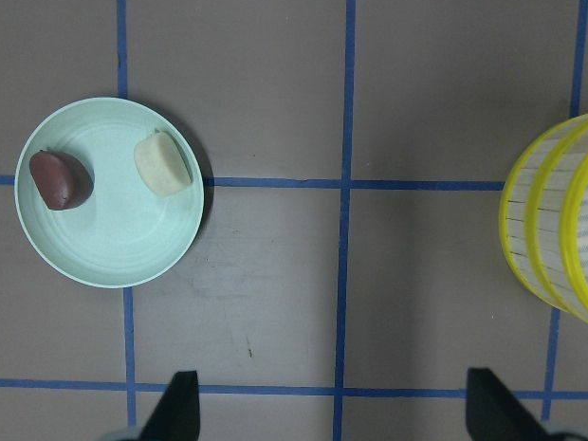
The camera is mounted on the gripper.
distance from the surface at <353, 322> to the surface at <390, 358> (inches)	2.4
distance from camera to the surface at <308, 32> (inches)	18.3
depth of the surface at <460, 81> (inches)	18.3
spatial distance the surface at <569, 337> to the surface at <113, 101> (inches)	22.0
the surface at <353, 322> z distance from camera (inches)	19.6
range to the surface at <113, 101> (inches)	17.8
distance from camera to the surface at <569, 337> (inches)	19.4
